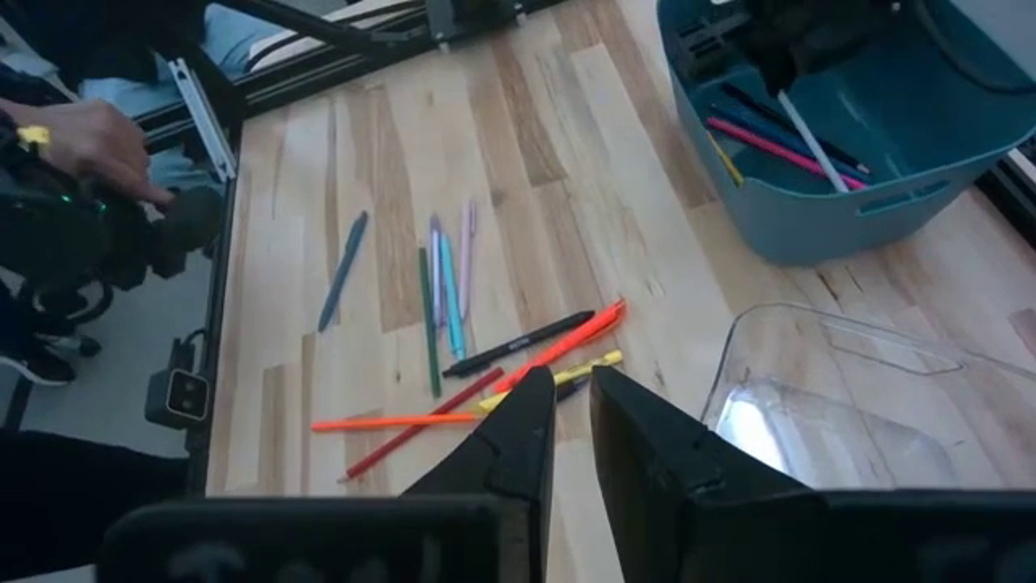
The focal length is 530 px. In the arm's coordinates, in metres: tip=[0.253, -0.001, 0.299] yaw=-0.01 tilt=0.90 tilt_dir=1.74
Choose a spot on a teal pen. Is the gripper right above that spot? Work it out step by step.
Teal pen: pixel (444, 240)
Going straight down, the gripper lands at: (633, 531)
Gap right in the picture ≈ -0.162 m
Gap up in the picture ≈ 0.278 m
Picture right, in the arm's axes = (cos(yaw), sin(yaw)) = (cos(-0.01), sin(-0.01)) = (1.000, -0.010)
Picture up, in the arm's axes = (-sin(yaw), cos(yaw)) = (0.010, 1.000)
Move = gap right * picture right + gap up * picture up = -0.162 * (1.000, -0.010) + 0.278 * (0.010, 1.000) = (-0.159, 0.280) m
Goal = tip + move = (0.253, -0.001) + (-0.159, 0.280) = (0.094, 0.279) m
Length of the move = sqrt((-0.159)^2 + 0.280^2) = 0.322 m
Lined up (within 0.02 m)? 0.322 >= 0.02, so no
